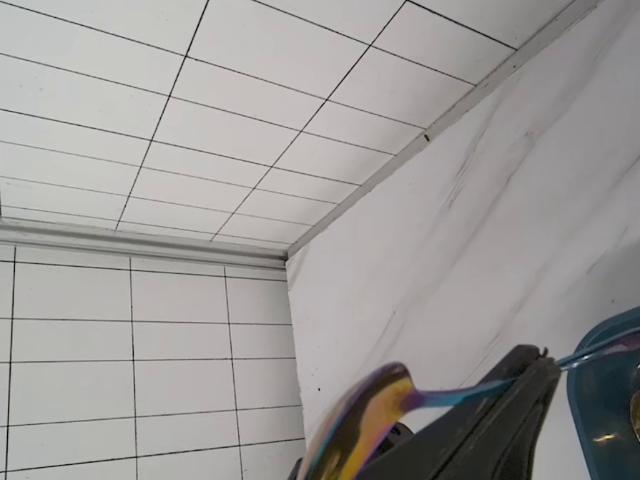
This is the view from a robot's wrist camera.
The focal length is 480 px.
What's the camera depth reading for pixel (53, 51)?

~43.7 centimeters

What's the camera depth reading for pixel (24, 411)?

~61.7 centimeters

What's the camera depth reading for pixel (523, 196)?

~48.4 centimeters

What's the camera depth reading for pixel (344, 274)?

~72.1 centimeters

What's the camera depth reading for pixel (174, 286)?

~80.7 centimeters

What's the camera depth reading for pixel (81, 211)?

~69.4 centimeters

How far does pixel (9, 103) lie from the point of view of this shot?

~48.5 centimeters

